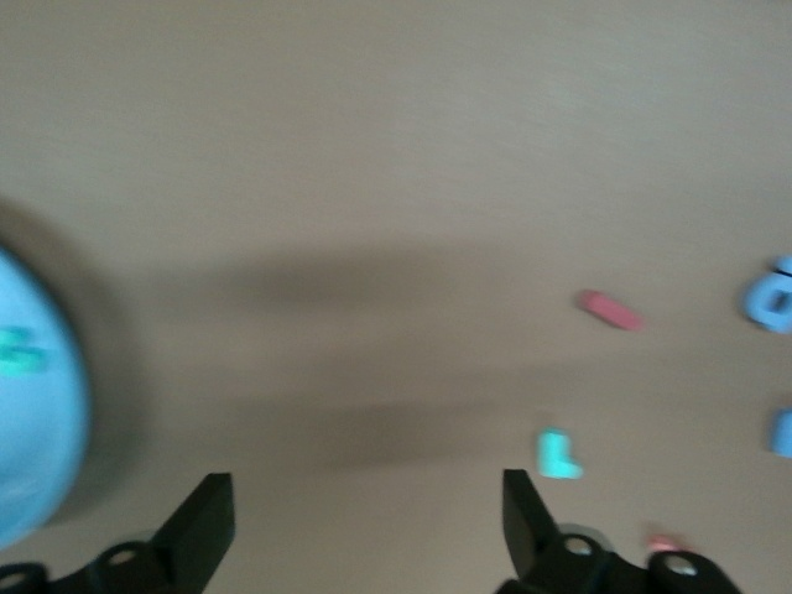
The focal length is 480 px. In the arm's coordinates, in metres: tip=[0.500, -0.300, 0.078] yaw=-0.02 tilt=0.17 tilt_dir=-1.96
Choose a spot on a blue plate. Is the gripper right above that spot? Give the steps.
Blue plate: pixel (45, 399)
Where the gripper would land: (390, 380)
Offset right in the image ≈ -0.183 m
Offset up in the image ≈ -0.007 m
Image right, in the arm's axes = (cos(yaw), sin(yaw)) = (cos(-0.02), sin(-0.02)) = (1.000, -0.020)
Image up, in the arm's axes = (-sin(yaw), cos(yaw)) = (0.020, 1.000)
Move = offset right * image right + offset up * image up = -0.183 * (1.000, -0.020) + (-0.007) * (0.020, 1.000) = (-0.183, -0.003) m
Target = tip + move = (0.500, -0.300) + (-0.183, -0.003) = (0.317, -0.303) m
Distance to move = sqrt((-0.183)^2 + (-0.003)^2) = 0.183 m
Lined up (within 0.02 m)? 0.183 >= 0.02, so no
